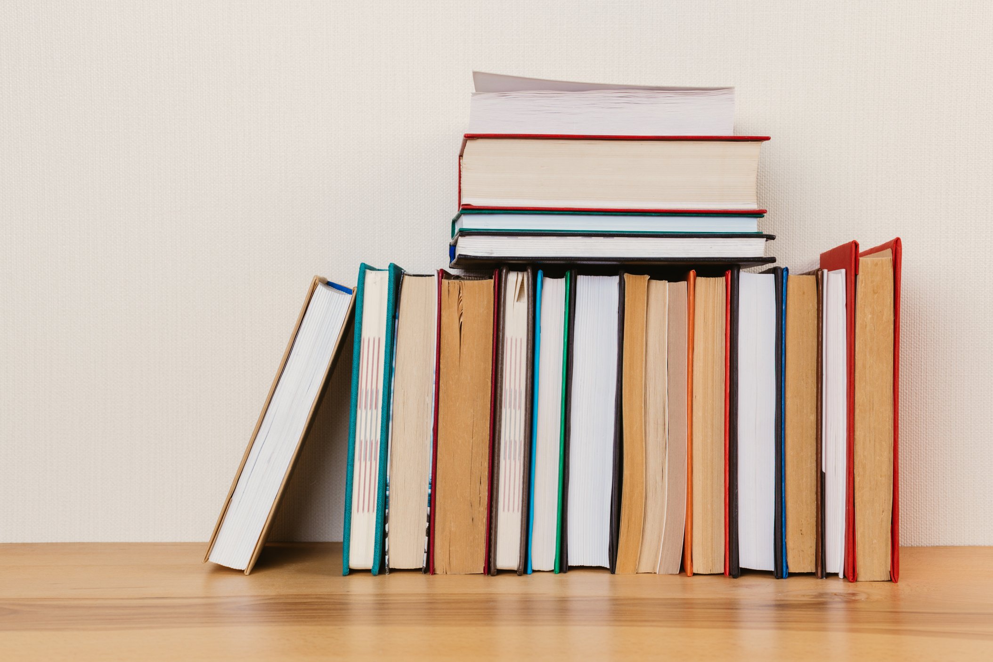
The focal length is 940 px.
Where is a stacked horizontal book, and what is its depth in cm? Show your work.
Position in the image: (605, 178)
Edges: (459, 172), (754, 184)
Span in the image = √((754 − 459)² + (184 − 172)²) = 295 px
Actual span ≈ 20.7 cm
Depth = focal length × actual span / span in the image = 940 × 20.7 / 295 = 66.0 cm
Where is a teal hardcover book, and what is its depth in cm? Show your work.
Position in the image: (369, 418)
Edges: (360, 567), (378, 269)
Span in the image = √((378 − 360)² + (567 − 269)²) = 299 px
Actual span ≈ 20.5 cm
Depth = focal length × actual span / span in the image = 940 × 20.5 / 299 = 64.4 cm
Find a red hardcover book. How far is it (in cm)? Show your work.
Position in the image: (895, 526)
Edges: (892, 240), (898, 580)
Span in the image = √((898 − 892)² + (580 − 240)²) = 340 px
Actual span ≈ 22.7 cm
Depth = focal length × actual span / span in the image = 940 × 22.7 / 340 = 62.8 cm
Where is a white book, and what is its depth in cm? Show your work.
Position in the image: (607, 246)
Edges: (455, 246), (765, 246)
Span in the image = 765 − 455 = 310 px
Actual span ≈ 21.5 cm
Depth = focal length × actual span / span in the image = 940 × 21.5 / 310 = 65.2 cm
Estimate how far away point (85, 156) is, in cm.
75.1
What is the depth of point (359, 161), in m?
0.76
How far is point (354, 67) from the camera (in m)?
0.76
